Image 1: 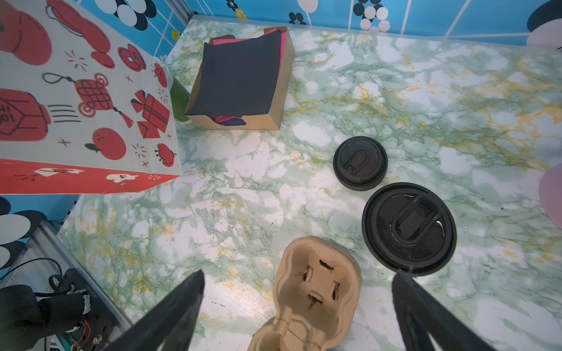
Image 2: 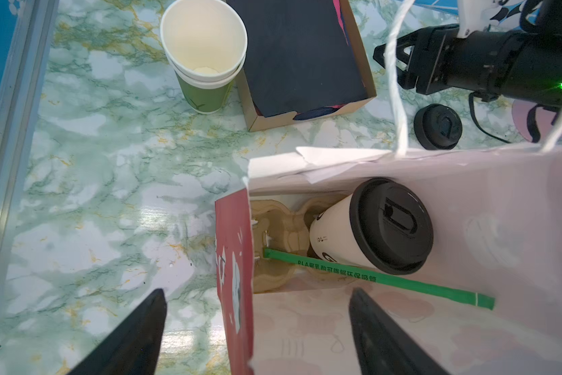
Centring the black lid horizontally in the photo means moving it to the left.
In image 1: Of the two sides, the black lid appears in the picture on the right.
